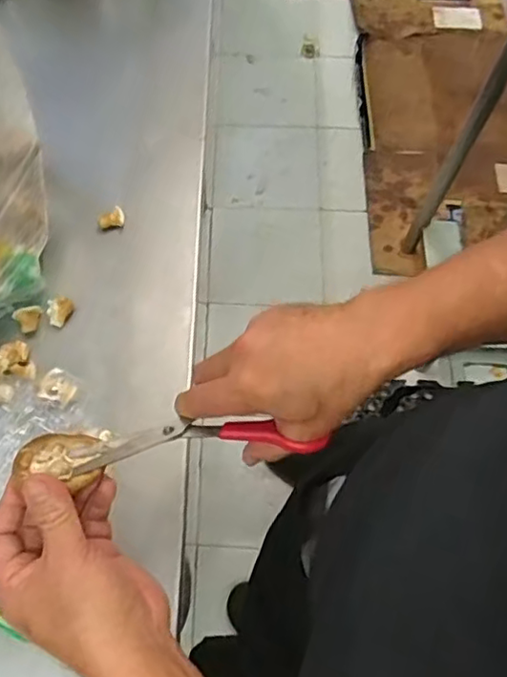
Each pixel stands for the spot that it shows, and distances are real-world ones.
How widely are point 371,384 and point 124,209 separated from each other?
39.1cm

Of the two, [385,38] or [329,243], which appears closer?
[329,243]

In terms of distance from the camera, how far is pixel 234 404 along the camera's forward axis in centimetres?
40.5

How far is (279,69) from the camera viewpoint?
192.0 cm

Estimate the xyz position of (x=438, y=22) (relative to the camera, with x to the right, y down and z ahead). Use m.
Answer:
(0.585, -1.012, 2.017)

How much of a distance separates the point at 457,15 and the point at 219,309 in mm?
1317

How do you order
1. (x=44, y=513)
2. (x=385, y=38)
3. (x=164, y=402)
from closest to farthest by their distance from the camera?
(x=44, y=513) < (x=164, y=402) < (x=385, y=38)

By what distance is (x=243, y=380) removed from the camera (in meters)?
0.399

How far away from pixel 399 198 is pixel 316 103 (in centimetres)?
39.4

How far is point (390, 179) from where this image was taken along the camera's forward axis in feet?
5.974

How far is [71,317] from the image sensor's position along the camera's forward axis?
2.035ft

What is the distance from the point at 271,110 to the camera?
1837mm

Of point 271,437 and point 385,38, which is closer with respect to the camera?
point 271,437

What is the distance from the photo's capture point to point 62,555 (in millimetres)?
349

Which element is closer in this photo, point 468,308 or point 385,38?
point 468,308

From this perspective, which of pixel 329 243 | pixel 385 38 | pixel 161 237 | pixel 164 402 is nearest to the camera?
pixel 164 402

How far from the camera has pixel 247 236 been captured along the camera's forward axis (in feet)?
5.574

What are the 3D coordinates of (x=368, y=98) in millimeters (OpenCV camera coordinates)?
(345, -737, 1915)

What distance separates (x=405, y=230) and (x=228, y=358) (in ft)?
4.658

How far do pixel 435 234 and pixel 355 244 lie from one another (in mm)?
223

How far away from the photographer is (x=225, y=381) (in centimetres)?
40.6

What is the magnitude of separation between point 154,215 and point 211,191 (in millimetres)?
1039

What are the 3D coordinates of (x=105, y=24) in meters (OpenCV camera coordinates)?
(-0.229, -0.483, 0.916)
